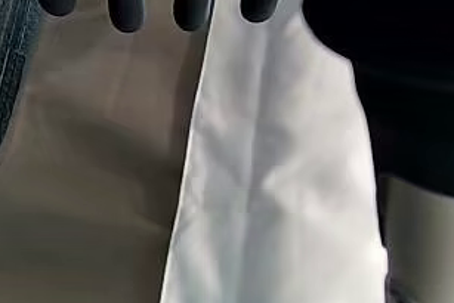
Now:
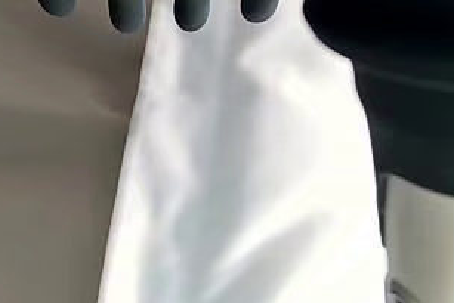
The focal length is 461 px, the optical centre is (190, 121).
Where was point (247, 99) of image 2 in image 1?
[272, 220]
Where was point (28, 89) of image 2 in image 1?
[72, 194]
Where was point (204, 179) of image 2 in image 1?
[235, 294]
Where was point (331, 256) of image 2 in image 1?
out of view
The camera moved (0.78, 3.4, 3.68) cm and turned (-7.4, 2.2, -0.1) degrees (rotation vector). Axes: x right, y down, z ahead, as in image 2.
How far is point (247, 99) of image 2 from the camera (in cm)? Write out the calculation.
In image 1: (272, 220)
Lens distortion: small
With the camera's turn undone = (272, 220) rotated by (7.4, -2.2, 0.1) degrees = (252, 159)
Disparity in y = 159 − 99 = 60 px
Pixels from centre = 159 − 121 = 38 px
Depth = (focal length × move down − pixels from centre × move ahead) ÷ disparity = (461 × 3.4 − 38 × 3.68) ÷ 60 = (1567.4 − 139.84) ÷ 60 = 1427.56 ÷ 60 = 23.8 cm
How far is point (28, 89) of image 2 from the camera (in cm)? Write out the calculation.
In image 1: (72, 194)
Lens distortion: small
With the camera's turn undone = (72, 194) rotated by (7.4, -2.2, 0.1) degrees = (54, 134)
Disparity in y = 134 − 89 = 45 px
Pixels from centre = 134 − 121 = 13 px
Depth = (focal length × move down − pixels from centre × move ahead) ÷ disparity = (461 × 3.4 − 13 × 3.68) ÷ 45 = (1567.4 − 47.84) ÷ 45 = 1519.56 ÷ 45 = 33.8 cm
